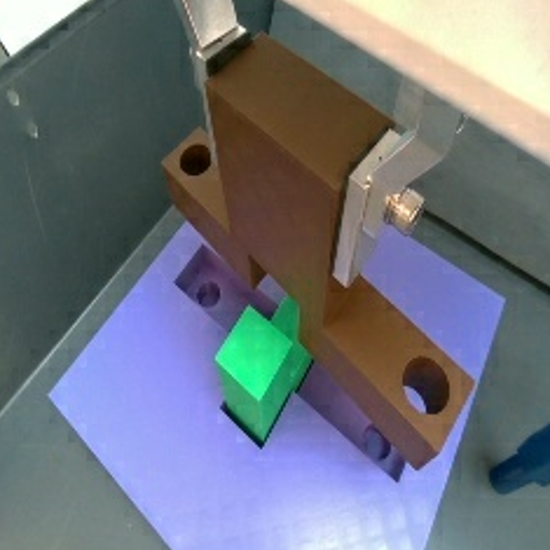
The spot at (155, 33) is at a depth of 310 millimeters.
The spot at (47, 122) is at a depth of 266 millimeters.
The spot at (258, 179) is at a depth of 136 millimeters.
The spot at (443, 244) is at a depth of 355 millimeters.
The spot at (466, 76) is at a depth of 65 millimeters.
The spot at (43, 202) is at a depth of 276 millimeters.
